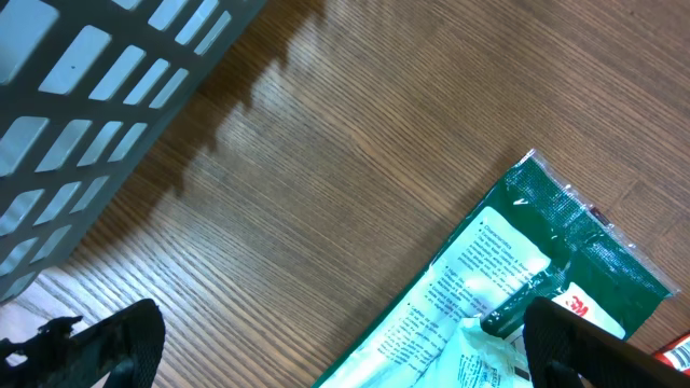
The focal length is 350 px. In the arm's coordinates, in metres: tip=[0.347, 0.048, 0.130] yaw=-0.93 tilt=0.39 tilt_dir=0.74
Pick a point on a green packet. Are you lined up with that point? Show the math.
Green packet: pixel (535, 246)
Spot straight below the gripper: (353, 231)
Gap right in the image ≈ 0.115 m
Gap up in the image ≈ -0.006 m
Image right, in the arm's axes = (cos(yaw), sin(yaw)) = (cos(-0.93), sin(-0.93)) = (0.598, -0.802)
Image up, in the arm's axes = (-sin(yaw), cos(yaw)) = (0.802, 0.598)
Move = gap right × image right + gap up × image up = 0.115 × (0.598, -0.802) + (-0.006) × (0.802, 0.598) = (0.064, -0.096) m
Goal = tip + move = (0.347, 0.048) + (0.064, -0.096) = (0.411, -0.048) m
Distance to move = √(0.064² + (-0.096)²) = 0.115 m
Lined up (within 0.02 m)? 0.115 ≥ 0.02, so no
